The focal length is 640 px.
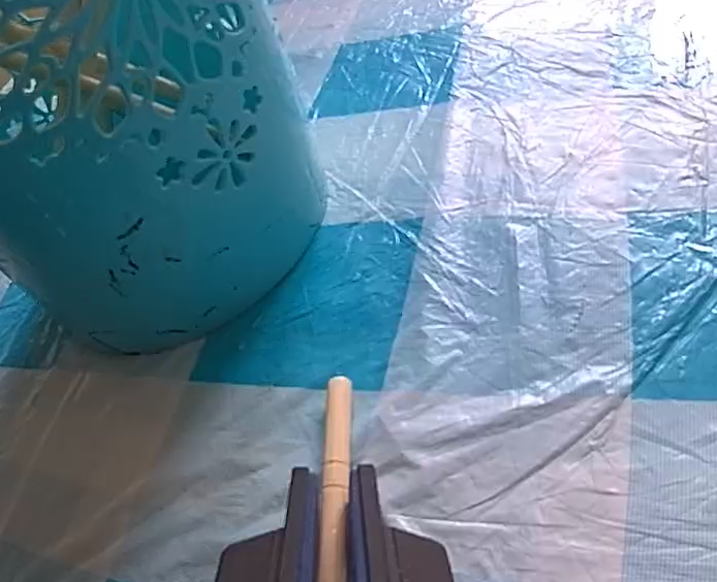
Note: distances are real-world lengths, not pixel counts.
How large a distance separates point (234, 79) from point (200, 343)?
0.239ft

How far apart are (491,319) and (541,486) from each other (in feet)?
0.144

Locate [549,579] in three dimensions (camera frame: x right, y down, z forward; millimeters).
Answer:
(35, 52, 104)

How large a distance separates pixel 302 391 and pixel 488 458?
49 mm

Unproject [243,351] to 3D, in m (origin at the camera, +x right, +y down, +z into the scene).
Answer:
(-0.030, 0.016, 0.165)

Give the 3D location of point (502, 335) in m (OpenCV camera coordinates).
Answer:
(0.033, 0.010, 0.143)

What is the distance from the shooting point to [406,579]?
0.086 metres

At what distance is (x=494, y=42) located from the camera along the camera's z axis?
226 millimetres

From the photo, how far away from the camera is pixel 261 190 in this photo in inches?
6.33

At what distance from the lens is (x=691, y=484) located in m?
0.105

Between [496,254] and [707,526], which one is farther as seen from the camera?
[496,254]

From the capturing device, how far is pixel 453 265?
0.162 metres

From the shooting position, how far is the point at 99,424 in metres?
0.164

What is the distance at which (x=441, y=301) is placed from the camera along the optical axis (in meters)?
0.155

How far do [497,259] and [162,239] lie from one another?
3.25 inches

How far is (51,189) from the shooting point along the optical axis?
0.125 metres

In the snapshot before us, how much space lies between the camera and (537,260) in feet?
0.505

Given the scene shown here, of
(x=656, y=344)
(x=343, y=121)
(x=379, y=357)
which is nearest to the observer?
(x=656, y=344)

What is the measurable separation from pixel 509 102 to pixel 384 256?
73mm

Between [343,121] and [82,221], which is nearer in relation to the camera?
[82,221]

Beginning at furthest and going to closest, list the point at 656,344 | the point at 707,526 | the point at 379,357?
the point at 379,357, the point at 656,344, the point at 707,526

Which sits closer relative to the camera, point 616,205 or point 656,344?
point 656,344

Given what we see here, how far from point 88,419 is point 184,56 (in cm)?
10.3
